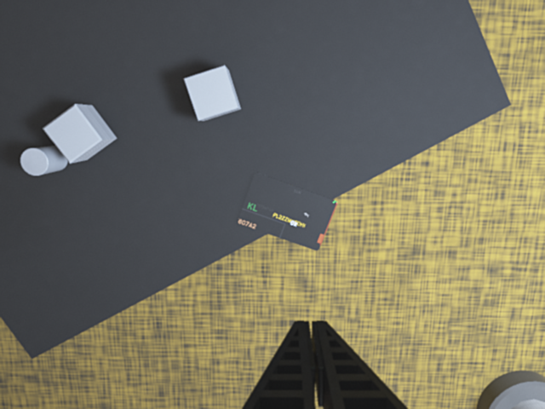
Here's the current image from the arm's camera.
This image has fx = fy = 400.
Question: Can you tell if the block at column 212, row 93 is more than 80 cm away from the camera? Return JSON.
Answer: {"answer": false}

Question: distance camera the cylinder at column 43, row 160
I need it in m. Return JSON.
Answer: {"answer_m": 0.344}

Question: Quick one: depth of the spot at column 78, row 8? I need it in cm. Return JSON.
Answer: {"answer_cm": 35.2}

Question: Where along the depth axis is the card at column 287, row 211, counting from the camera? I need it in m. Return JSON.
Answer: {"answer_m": 0.390}

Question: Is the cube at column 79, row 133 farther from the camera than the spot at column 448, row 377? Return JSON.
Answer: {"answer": false}

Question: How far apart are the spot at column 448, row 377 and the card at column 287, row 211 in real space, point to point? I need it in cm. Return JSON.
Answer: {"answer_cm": 25.5}

